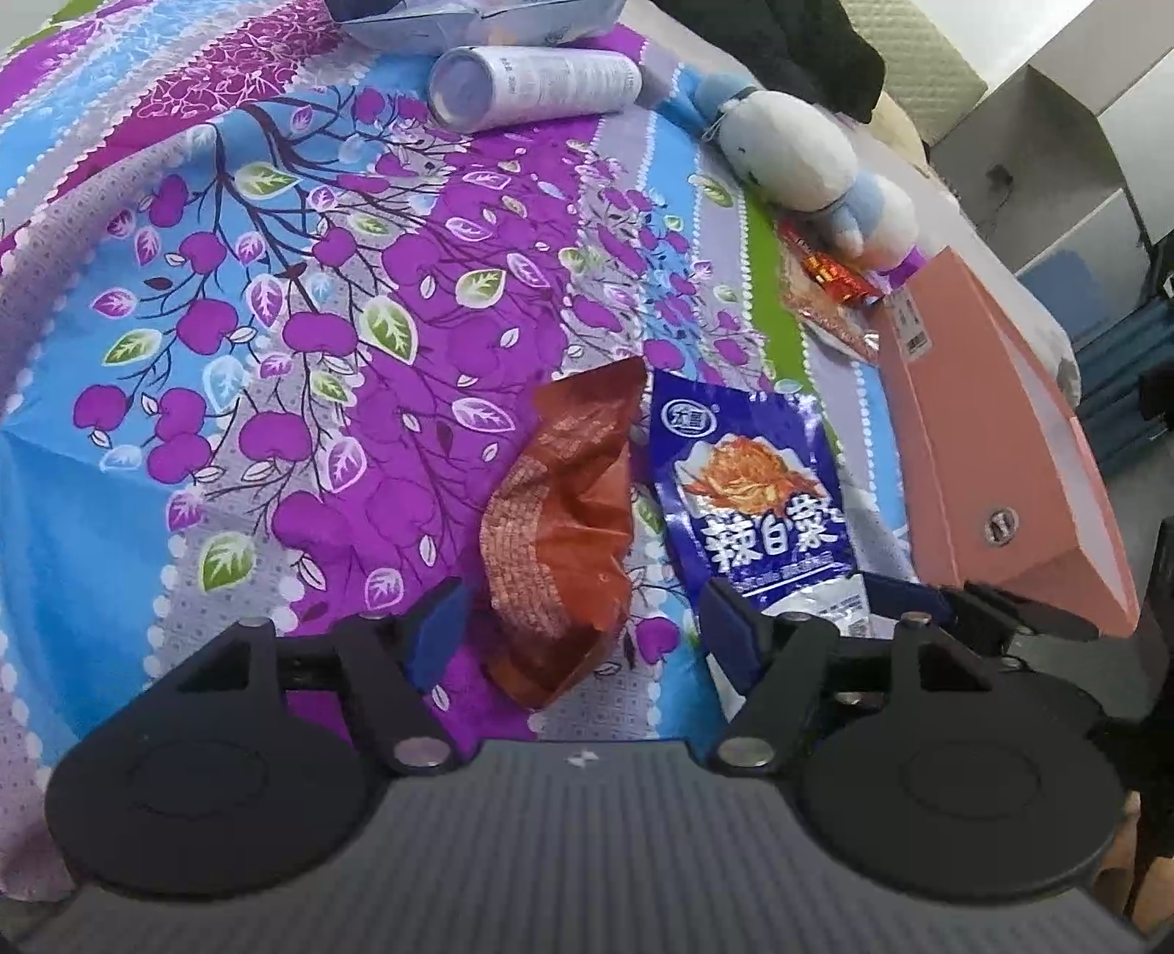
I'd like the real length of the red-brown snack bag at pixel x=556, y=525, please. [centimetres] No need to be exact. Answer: 10 centimetres
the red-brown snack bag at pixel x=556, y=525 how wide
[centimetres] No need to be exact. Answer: 4 centimetres
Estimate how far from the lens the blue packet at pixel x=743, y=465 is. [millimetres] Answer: 233 millimetres
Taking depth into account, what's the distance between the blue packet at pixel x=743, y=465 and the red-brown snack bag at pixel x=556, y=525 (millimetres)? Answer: 109 millimetres
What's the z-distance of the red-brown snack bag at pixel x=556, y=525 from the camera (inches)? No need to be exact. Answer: 6 inches
